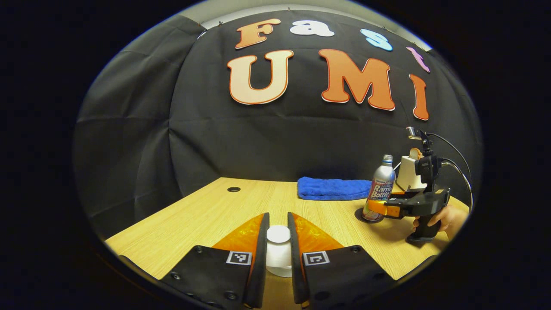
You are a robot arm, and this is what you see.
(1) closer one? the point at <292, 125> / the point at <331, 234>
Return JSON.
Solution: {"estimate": "point at <331, 234>"}
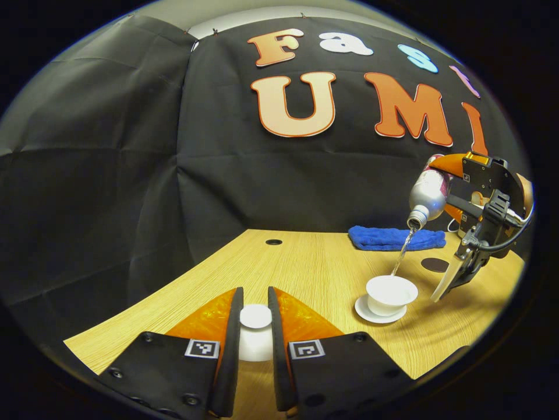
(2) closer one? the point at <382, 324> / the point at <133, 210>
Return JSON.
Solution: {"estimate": "point at <382, 324>"}
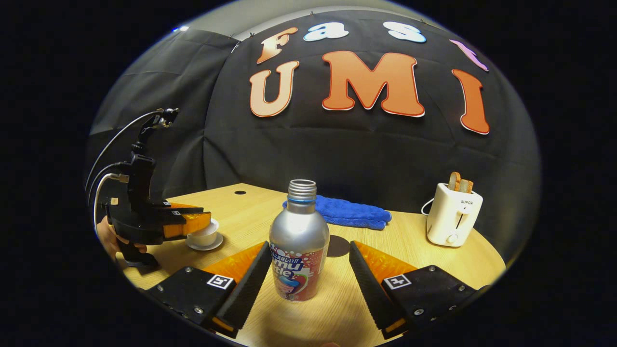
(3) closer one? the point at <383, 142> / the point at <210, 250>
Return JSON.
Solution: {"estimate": "point at <210, 250>"}
